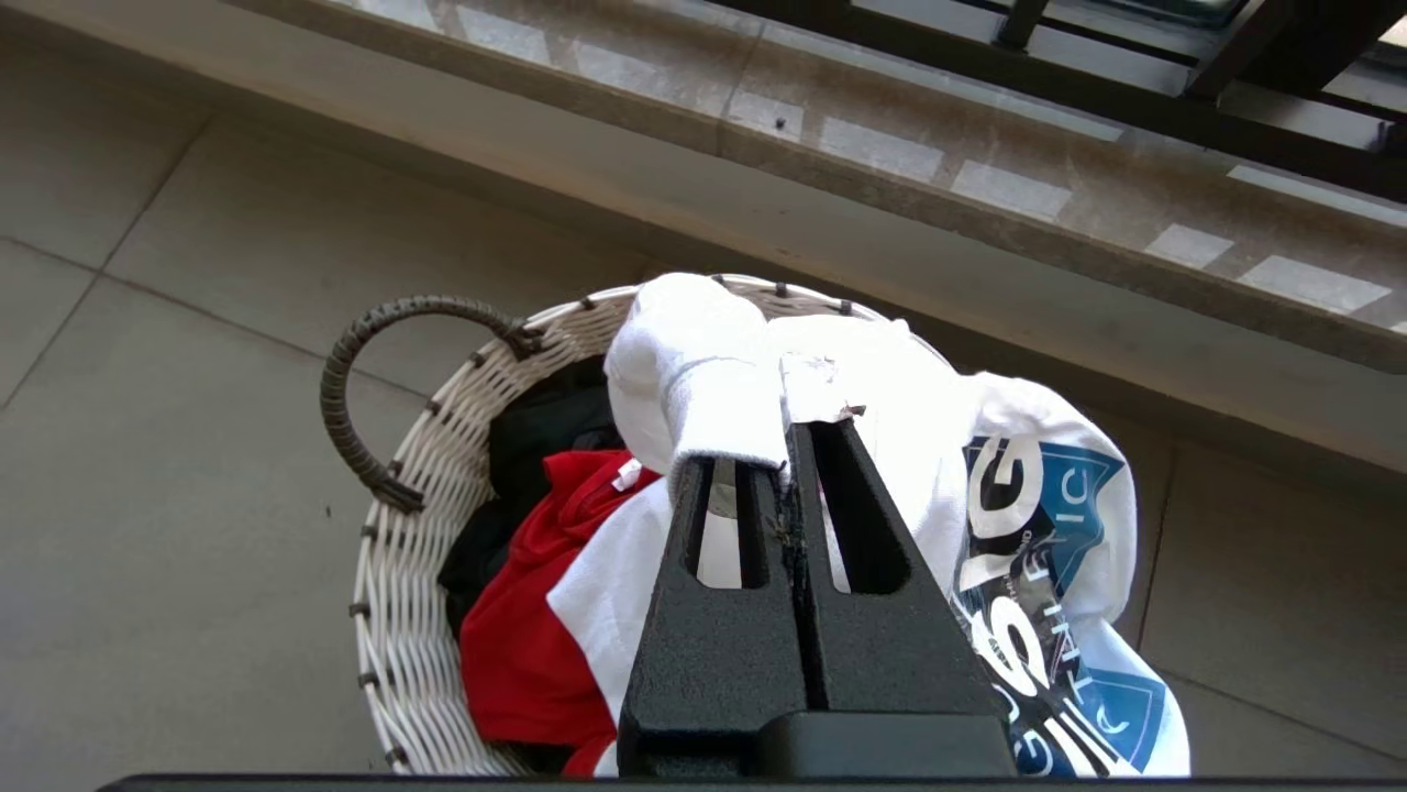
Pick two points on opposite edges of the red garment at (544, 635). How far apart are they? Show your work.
Actual span ≈ 16.7 cm
Edge pixels: (527, 741), (576, 451)
Apparent span = √((576 - 527)² + (741 - 451)²) = 294 px
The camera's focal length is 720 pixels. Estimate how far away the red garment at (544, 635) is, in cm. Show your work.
Distance from the camera = focal length · actual span / apparent span = 720 · 16.7 / 294 = 40.9 cm
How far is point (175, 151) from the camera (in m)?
0.882
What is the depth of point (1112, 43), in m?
0.490
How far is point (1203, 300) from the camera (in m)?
0.514
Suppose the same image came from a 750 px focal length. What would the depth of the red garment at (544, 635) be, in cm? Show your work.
Distance from the camera = focal length · actual span / apparent span = 750 · 16.7 / 294 = 42.6 cm
